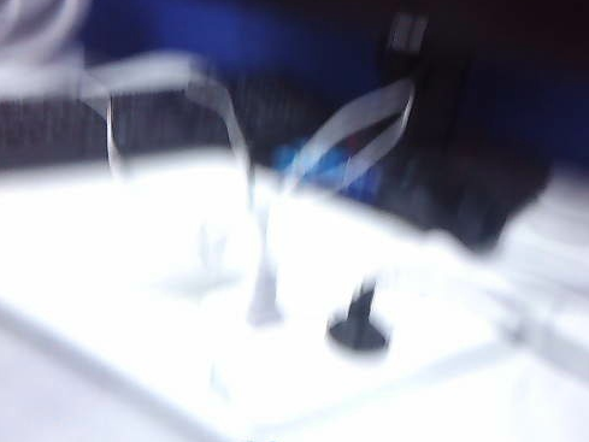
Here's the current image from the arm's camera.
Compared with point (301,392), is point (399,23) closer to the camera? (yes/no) No.
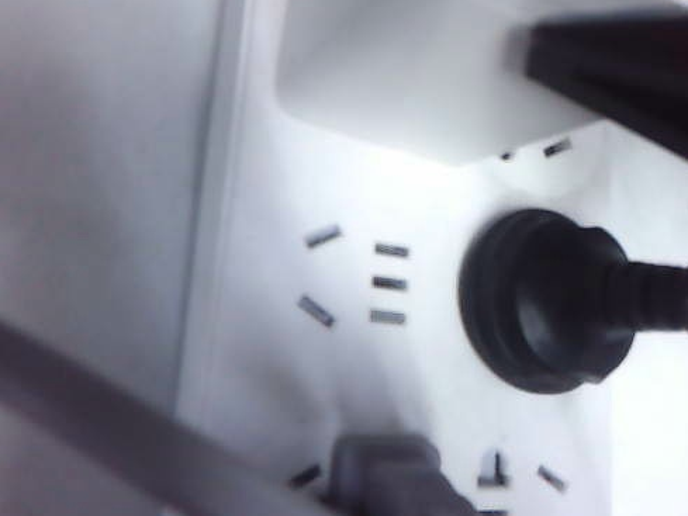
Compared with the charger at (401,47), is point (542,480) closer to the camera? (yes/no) No.
